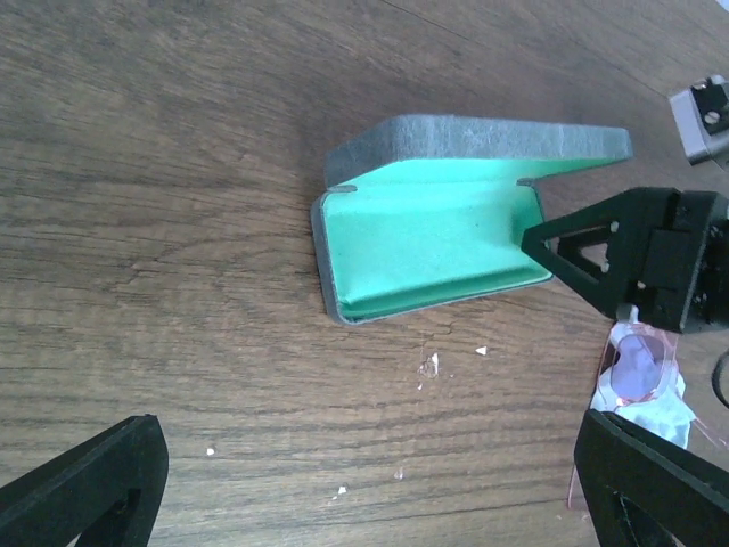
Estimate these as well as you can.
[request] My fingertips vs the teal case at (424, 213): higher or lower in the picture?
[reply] lower
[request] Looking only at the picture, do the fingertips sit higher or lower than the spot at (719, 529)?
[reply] higher
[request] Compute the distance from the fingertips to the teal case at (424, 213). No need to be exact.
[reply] 0.19 metres
